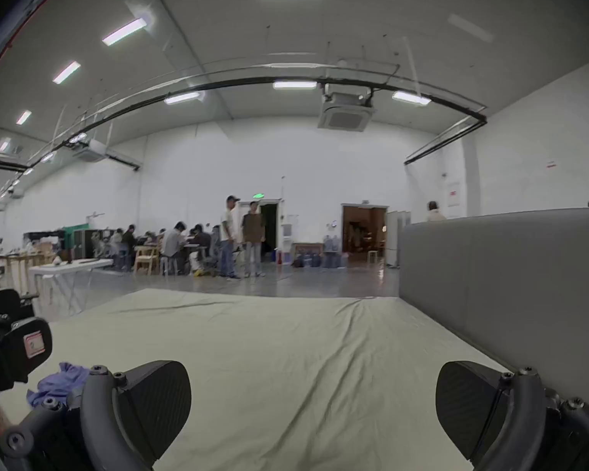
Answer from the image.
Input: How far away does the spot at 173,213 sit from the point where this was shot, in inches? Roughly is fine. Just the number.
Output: 289
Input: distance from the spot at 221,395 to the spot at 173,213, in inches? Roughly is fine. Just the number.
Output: 324
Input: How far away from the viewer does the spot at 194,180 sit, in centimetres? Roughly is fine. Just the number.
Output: 739
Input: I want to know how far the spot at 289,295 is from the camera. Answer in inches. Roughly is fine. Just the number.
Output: 137
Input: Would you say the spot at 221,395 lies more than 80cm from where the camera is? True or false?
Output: false
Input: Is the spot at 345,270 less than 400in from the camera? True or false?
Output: true
